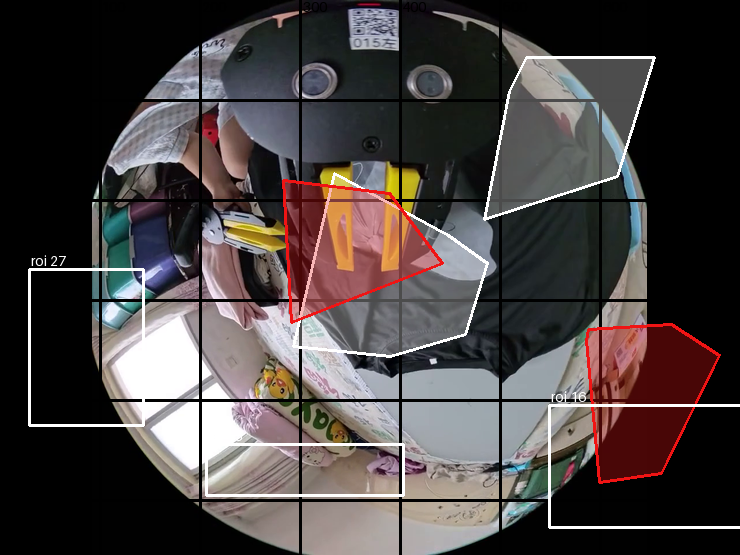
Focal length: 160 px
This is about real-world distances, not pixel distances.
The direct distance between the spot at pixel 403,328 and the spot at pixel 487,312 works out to 11.3cm.
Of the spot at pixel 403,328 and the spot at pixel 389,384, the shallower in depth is the spot at pixel 403,328.
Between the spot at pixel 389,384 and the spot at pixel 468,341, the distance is 23.2cm.
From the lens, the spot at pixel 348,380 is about 42.5cm away.
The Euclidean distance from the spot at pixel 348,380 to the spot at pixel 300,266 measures 36.8cm.
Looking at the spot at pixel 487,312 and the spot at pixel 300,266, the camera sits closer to the spot at pixel 487,312.
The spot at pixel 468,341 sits 17.1cm from the camera.
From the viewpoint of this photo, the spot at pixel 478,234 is 13.1cm away.
